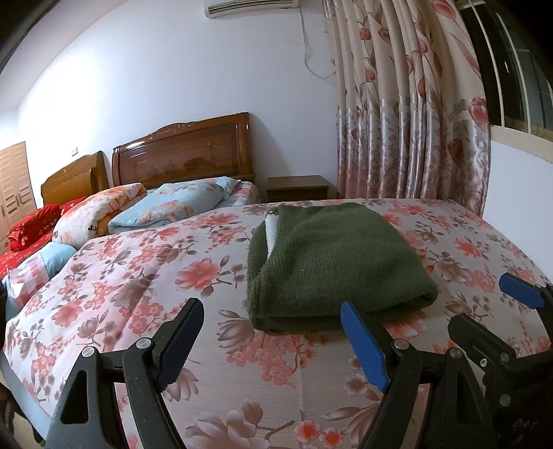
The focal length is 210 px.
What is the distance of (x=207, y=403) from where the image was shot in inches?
5.75

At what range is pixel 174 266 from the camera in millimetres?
339

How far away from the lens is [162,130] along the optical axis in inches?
61.89

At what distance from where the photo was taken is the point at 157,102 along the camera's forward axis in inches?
57.52

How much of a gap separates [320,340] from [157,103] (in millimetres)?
2198

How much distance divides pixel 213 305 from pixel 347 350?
170mm

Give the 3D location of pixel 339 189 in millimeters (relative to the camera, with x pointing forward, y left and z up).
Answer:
(1515, -504, 393)

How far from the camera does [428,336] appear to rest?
0.175 metres

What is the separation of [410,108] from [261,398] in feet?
2.938

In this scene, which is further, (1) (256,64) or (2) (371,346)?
(1) (256,64)

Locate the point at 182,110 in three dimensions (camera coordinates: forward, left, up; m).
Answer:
(1.525, 0.807, 1.177)

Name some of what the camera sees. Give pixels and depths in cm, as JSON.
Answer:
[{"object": "folded green sweater", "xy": [331, 262], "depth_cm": 21.2}]

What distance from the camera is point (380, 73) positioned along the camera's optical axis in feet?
2.035

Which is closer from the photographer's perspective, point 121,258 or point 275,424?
point 275,424

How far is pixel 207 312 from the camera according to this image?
9.80 inches

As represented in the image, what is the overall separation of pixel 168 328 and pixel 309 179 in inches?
67.86

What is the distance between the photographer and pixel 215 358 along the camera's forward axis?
0.191 metres

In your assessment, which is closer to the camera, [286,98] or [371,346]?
[371,346]
